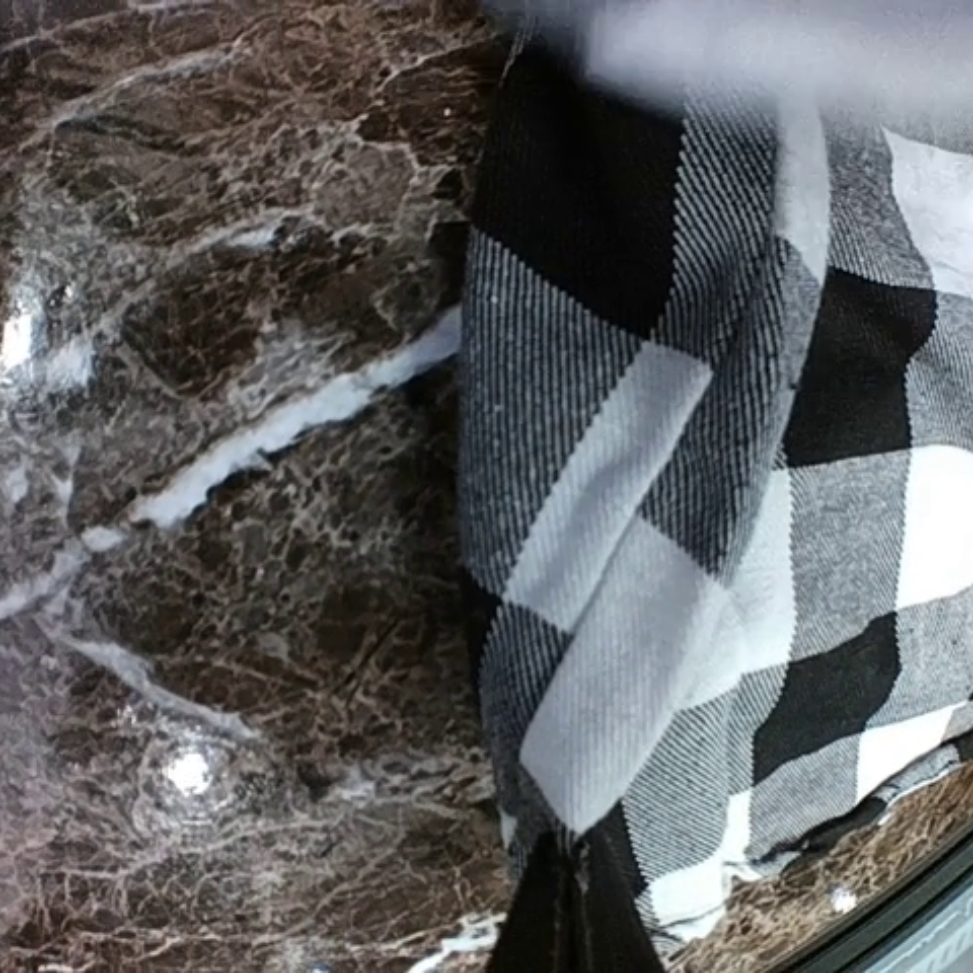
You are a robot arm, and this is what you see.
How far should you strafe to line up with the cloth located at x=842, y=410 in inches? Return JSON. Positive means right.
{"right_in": 1.9}

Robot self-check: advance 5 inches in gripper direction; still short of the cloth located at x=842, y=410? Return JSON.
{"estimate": false}

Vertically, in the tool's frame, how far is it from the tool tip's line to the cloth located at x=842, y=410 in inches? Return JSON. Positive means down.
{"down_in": -2.1}

